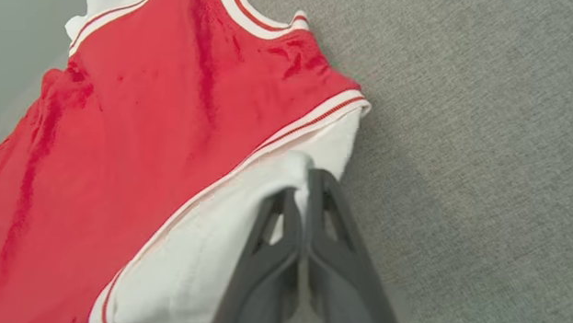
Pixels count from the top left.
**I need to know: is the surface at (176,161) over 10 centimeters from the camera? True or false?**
true

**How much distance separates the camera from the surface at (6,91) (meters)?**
0.867

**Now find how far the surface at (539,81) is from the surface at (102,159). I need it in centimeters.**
28.4

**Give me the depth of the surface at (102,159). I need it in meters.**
0.334

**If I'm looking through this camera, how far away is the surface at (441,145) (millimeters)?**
200

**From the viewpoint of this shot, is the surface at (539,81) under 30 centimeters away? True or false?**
true

